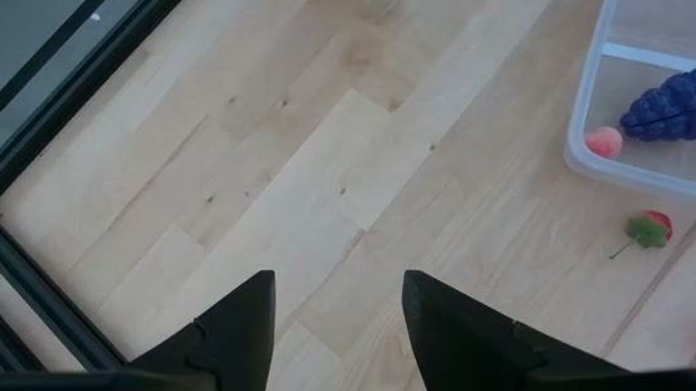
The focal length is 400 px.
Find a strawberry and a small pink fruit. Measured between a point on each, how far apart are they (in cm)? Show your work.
Strawberry: at (649, 228), depth ≈ 28.8 cm
Small pink fruit: at (603, 141), depth ≈ 29.6 cm
Difference across the image ≈ 7.0 cm
Depth difference = 29.6 - 28.8 = 0.8 cm
Total distance = √(difference across the image² + depth difference²) = √(7.0² + 0.8²) = 7.0 cm
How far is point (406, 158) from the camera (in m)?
0.343
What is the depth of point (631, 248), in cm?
30.3
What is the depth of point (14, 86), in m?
1.494
